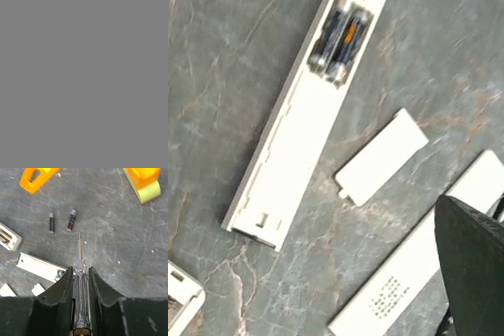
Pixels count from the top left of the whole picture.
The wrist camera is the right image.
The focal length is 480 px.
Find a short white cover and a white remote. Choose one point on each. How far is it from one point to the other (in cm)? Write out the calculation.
Short white cover: pixel (381, 157), depth ≈ 28.1 cm
White remote: pixel (288, 141), depth ≈ 24.2 cm
Offset across the image ≈ 5.4 cm
Depth offset = 28.1 - 24.2 = 3.9 cm
Straight-line distance = √(offset across the image² + depth offset²) = √(5.4² + 3.9²) = 6.7 cm
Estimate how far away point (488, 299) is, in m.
0.106
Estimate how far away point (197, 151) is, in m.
0.250
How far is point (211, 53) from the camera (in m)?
0.255
